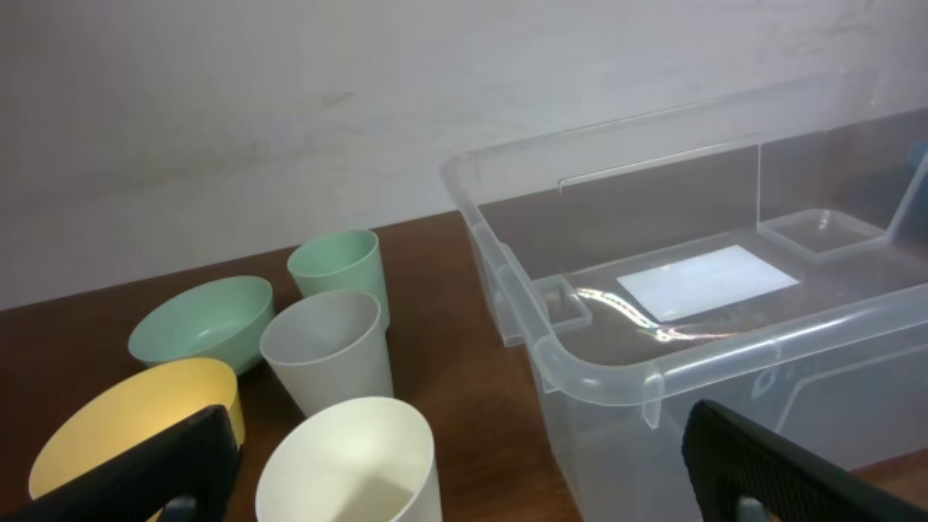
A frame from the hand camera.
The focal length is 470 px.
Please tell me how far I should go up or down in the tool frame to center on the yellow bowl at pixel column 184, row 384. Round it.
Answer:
0.16m down
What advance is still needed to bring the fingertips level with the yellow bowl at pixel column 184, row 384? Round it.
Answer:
0.20m
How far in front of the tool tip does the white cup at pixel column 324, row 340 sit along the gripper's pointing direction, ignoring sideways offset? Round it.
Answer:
0.20m
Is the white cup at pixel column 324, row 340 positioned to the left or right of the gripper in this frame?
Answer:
left
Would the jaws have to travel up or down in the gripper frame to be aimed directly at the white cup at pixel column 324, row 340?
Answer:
down
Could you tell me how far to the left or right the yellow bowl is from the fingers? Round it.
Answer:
0.20m to the left
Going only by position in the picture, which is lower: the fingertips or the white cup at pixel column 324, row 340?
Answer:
the fingertips
